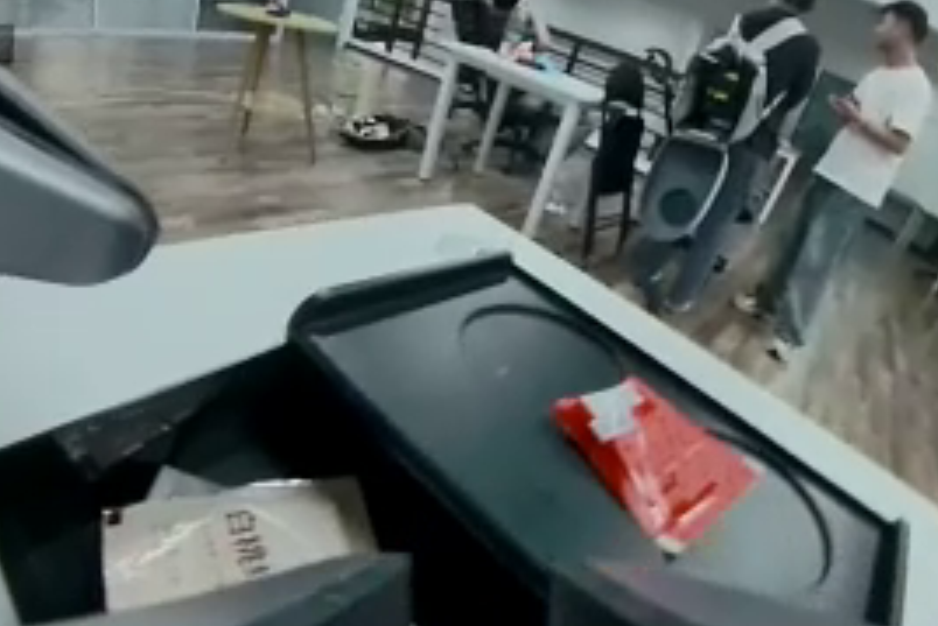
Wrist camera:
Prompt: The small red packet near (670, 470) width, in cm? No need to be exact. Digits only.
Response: 6

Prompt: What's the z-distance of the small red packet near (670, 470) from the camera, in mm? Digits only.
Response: 180

